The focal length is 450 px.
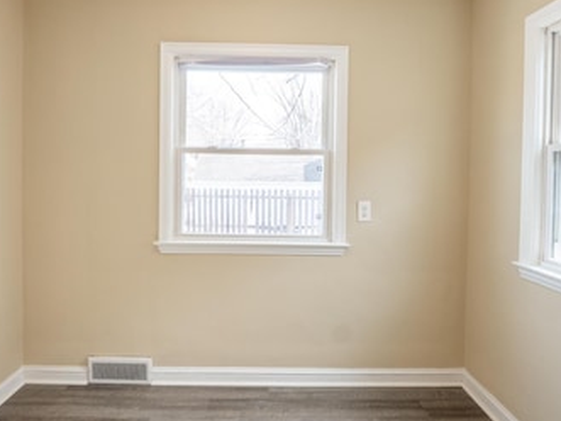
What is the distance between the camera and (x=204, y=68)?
112 inches

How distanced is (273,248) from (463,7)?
196cm

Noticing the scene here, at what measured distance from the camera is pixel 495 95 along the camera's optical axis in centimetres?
270

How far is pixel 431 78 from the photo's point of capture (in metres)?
2.94

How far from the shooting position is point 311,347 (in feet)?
9.86

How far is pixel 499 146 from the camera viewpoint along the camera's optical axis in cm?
268

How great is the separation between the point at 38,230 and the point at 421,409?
8.46 ft

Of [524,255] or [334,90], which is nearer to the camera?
[524,255]

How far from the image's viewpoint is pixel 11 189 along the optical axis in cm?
265

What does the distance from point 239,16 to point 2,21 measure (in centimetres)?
140

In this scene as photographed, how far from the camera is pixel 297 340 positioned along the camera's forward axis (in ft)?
9.82

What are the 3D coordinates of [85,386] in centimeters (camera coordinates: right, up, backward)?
(-125, -111, -286)

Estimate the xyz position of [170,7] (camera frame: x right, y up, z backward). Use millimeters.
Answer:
(-697, 1277, -2735)

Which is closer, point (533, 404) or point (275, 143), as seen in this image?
point (533, 404)

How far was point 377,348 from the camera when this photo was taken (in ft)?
9.99

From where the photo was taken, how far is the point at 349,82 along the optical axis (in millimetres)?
2887

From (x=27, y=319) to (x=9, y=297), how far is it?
0.78 feet

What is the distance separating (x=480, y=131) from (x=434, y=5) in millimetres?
853

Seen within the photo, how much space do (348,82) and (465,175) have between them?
3.18ft

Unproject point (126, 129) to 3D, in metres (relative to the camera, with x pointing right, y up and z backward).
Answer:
(-0.98, 0.52, -2.78)
